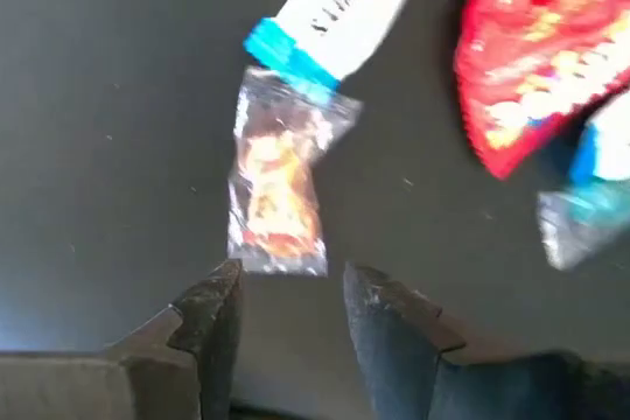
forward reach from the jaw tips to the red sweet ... 42 mm
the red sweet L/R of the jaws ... right
